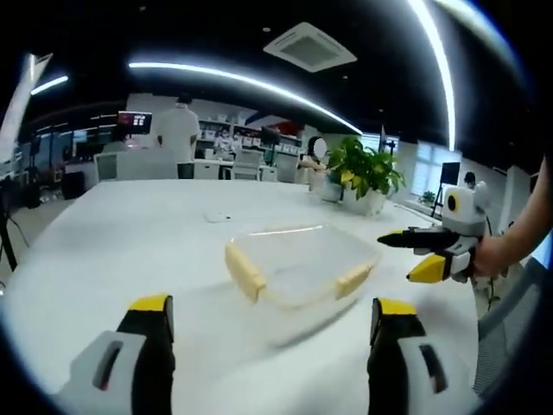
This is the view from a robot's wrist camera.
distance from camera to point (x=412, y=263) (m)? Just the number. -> 0.335
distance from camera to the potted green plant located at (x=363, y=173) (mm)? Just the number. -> 653
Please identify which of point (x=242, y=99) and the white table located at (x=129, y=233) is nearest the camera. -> white table located at (x=129, y=233)
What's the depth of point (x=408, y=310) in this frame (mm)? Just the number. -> 67
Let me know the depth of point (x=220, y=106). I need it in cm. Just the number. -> 476.4
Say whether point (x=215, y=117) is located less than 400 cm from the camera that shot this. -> nope
